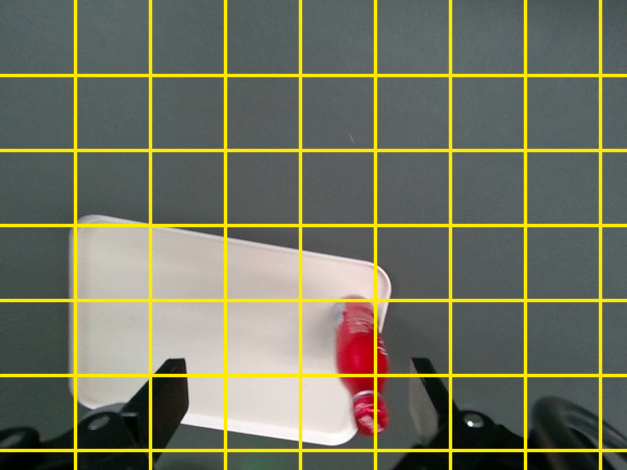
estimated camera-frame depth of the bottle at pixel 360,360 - 33.9 centimetres.
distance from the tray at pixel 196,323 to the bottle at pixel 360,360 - 23.2 centimetres.
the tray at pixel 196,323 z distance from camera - 47.2 centimetres.
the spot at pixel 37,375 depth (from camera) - 49.0 centimetres.
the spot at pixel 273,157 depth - 42.6 centimetres.
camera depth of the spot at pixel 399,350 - 48.6 centimetres.
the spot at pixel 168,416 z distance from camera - 12.5 centimetres.
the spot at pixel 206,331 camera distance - 47.4 centimetres.
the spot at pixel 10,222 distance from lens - 44.1 centimetres.
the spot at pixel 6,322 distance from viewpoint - 47.1 centimetres.
